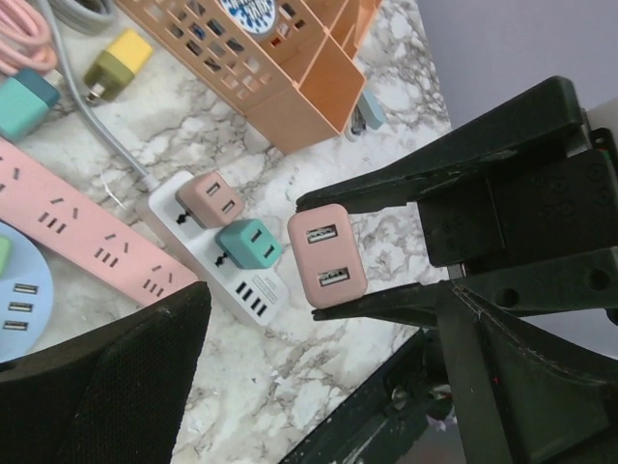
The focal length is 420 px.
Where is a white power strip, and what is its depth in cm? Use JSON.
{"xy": [249, 289], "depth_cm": 38.9}
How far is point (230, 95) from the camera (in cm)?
41.5
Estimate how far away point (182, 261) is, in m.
0.370
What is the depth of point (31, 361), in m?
0.079
